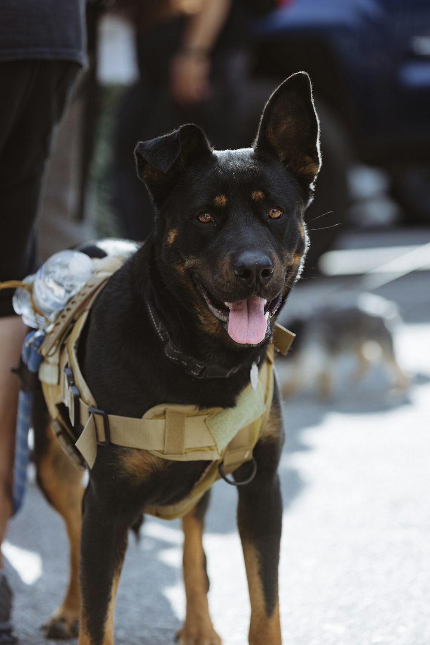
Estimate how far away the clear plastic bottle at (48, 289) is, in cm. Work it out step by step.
Edge pixels: (86, 254), (24, 323)
Actual size ≈ 30.7 cm
Size in the image = sqrt((86 - 24)^2 + (323 - 254)^2) = 93 px
Focal length ≈ 860 px
Distance = focal length * actual size / size in the image = 860 * 30.7 / 93 = 283.9 cm
